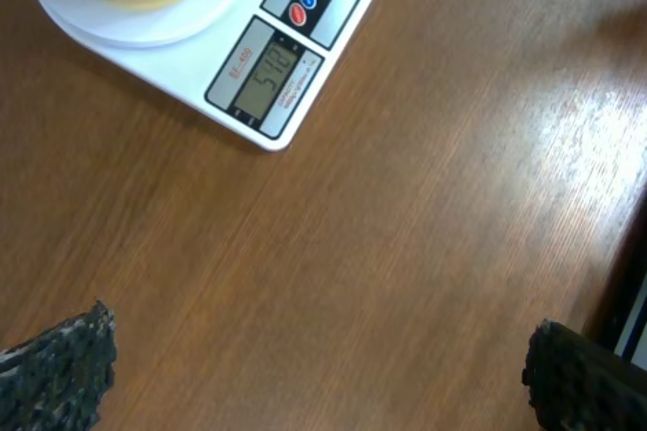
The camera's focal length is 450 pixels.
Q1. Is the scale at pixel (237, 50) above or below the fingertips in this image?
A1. above

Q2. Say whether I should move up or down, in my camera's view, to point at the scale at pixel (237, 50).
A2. up

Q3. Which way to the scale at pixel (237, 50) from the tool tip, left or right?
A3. left

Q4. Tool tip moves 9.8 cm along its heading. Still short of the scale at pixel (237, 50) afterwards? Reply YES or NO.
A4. YES

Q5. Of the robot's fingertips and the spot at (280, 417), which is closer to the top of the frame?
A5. the robot's fingertips

